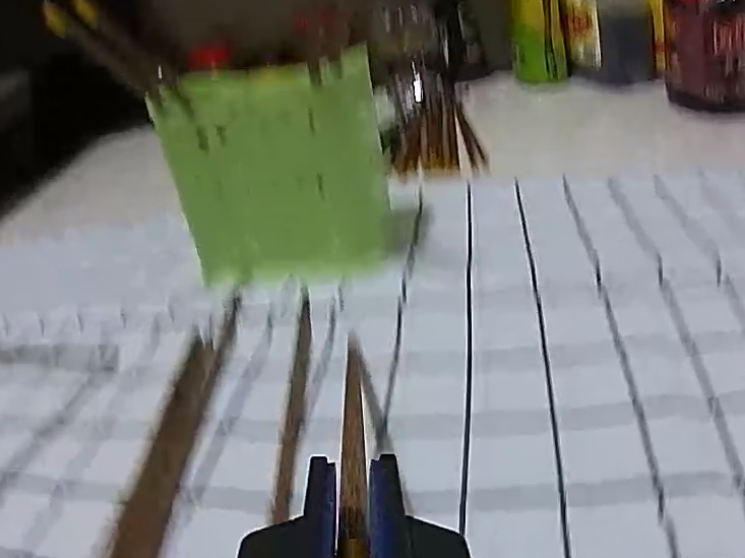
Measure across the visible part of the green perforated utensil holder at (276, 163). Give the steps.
Physical size ~ 13.9 cm
Opposite edges: (178, 191), (381, 155)
Size in pixels = sqrt((381 - 178)**2 + (191 - 155)**2) = 206 px
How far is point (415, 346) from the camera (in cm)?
33.8
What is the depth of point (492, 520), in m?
0.23
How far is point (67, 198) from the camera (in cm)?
74.6
